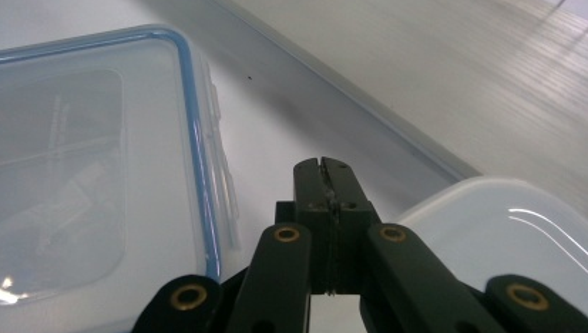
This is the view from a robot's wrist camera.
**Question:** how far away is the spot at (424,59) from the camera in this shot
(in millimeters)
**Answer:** Roughly 193 millimeters.

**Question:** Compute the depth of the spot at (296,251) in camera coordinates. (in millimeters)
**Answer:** Estimated at 66 millimeters.

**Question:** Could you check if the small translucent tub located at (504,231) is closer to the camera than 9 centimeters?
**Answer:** Nope

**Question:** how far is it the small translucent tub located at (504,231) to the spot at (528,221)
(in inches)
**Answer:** Roughly 0.6 inches.

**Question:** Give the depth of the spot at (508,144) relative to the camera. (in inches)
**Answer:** It's 6.5 inches away.

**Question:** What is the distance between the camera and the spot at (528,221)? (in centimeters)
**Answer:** I'd say 15.8 centimeters.

